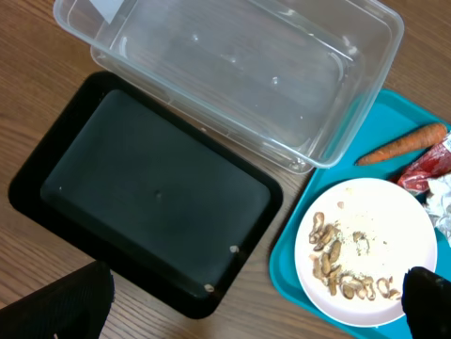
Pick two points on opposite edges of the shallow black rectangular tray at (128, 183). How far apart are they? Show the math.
True size: about 27.8 cm
Edges: (49, 131), (246, 258)
Size in pixels = sqrt((246 - 49)^2 + (258 - 131)^2) = 234 px
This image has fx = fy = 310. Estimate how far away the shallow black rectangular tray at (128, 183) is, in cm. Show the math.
Distance from the camera = focal length * true size / size in pixels = 310 * 27.8 / 234 = 36.8 cm
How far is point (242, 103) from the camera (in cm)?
39.9
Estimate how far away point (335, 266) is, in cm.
39.0
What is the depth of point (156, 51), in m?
0.392
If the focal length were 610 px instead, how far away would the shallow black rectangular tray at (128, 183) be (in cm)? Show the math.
Distance from the camera = focal length * true size / size in pixels = 610 * 27.8 / 234 = 72.5 cm
